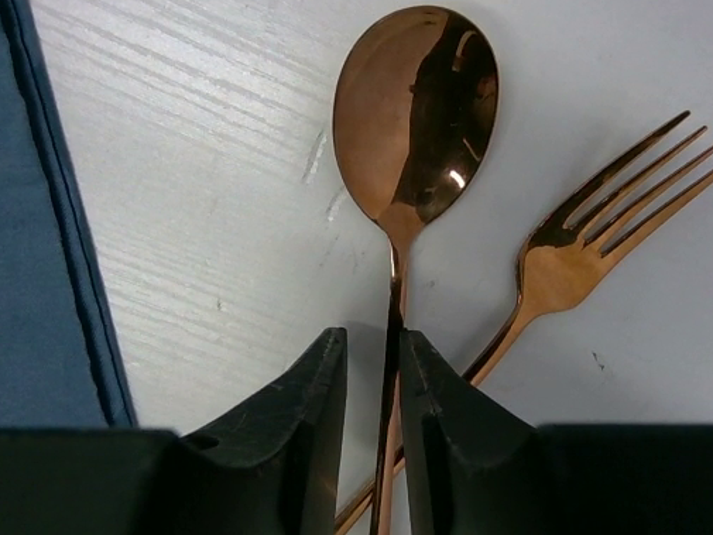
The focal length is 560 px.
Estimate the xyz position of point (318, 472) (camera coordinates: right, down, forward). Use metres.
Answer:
(-0.005, 0.027, 0.074)

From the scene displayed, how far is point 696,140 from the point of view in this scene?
0.14 meters

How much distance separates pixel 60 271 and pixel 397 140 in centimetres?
9.6

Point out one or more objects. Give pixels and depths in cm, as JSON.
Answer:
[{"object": "copper spoon", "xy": [418, 109], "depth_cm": 13.1}, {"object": "copper fork", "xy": [602, 236], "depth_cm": 14.7}]

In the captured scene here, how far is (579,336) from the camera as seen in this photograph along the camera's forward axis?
0.15m

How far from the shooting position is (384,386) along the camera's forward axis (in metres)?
0.16

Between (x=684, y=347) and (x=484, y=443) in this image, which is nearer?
(x=484, y=443)

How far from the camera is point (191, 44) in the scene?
0.14 meters

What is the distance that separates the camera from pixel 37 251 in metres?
0.15

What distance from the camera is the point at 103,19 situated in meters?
0.14

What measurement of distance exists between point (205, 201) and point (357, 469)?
0.290 ft

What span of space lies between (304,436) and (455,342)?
0.280 ft

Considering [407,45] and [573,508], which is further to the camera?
[407,45]

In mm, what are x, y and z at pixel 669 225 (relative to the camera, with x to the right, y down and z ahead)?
(86, -12, 149)

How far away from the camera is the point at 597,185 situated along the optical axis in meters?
0.14

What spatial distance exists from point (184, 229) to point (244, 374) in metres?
0.04

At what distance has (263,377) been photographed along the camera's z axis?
0.16 m

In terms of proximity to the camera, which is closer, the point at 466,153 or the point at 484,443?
the point at 484,443
